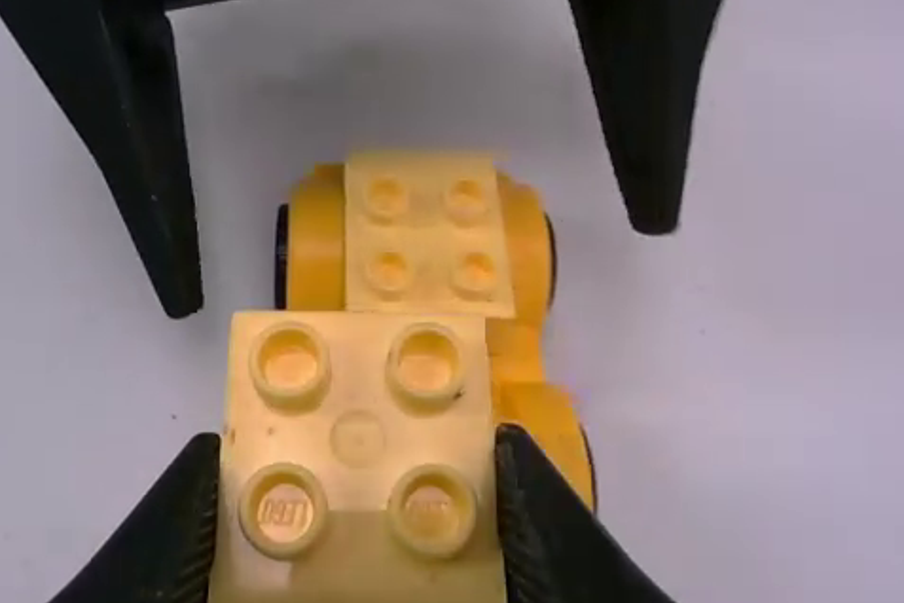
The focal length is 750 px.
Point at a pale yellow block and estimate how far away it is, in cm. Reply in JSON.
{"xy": [427, 247], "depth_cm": 14.4}
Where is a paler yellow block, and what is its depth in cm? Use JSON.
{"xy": [359, 476], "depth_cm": 8.4}
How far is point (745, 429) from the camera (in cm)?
16.9
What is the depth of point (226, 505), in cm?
8.3
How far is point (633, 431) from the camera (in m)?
0.17
